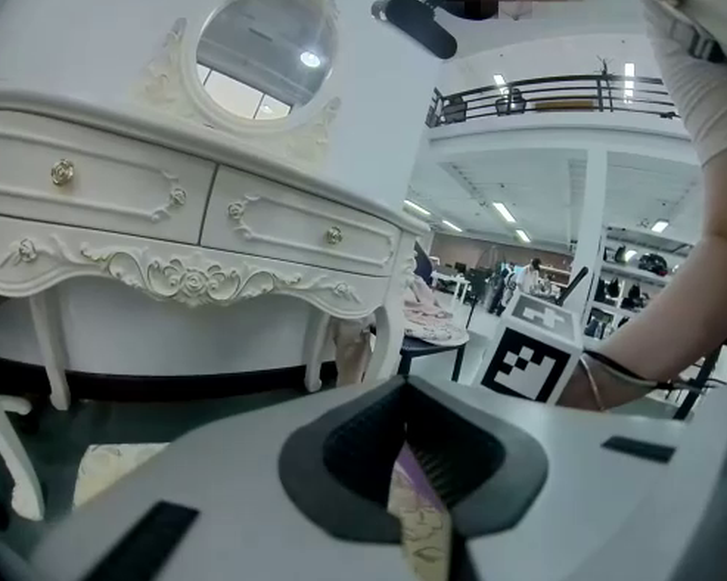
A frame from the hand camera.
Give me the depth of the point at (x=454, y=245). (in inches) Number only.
218.8
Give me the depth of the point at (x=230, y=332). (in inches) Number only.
29.0
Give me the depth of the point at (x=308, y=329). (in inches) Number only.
36.2
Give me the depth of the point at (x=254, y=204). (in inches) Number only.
12.1
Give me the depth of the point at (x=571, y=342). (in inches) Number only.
4.4
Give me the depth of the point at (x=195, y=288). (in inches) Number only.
11.3
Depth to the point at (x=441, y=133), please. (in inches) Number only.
108.4
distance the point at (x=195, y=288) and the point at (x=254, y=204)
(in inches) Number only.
5.8
